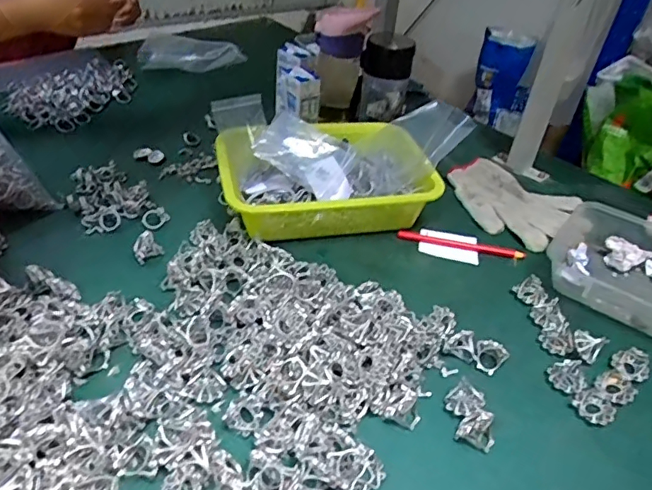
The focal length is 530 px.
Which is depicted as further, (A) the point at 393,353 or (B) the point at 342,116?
(B) the point at 342,116

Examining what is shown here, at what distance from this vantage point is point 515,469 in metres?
0.446

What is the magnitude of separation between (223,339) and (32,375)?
0.164 m

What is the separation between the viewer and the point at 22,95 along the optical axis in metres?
0.878

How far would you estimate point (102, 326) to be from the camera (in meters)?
0.504

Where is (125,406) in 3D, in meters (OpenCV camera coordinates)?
(-0.165, 0.133, 0.434)

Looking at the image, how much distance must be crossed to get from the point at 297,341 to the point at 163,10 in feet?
7.321

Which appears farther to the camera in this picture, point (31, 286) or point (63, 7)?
point (63, 7)

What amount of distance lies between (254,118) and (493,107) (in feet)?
7.136

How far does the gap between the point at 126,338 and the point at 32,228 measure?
0.264 metres

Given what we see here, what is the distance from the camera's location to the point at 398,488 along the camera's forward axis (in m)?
0.423

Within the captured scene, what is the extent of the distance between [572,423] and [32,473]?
0.451m

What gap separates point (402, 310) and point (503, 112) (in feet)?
7.543

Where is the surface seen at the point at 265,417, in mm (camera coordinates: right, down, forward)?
(-53, 151, 461)

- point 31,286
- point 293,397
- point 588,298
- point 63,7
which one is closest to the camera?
point 293,397

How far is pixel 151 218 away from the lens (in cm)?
67.1

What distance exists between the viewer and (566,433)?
47.6 centimetres

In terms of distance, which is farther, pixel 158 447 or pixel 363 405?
pixel 363 405

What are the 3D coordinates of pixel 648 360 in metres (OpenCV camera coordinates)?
(0.324, 0.116, 0.530)

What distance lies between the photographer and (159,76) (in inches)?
40.57

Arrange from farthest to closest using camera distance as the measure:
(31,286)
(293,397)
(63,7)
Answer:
(63,7), (31,286), (293,397)

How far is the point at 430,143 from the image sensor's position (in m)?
0.782

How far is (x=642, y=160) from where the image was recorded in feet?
5.174
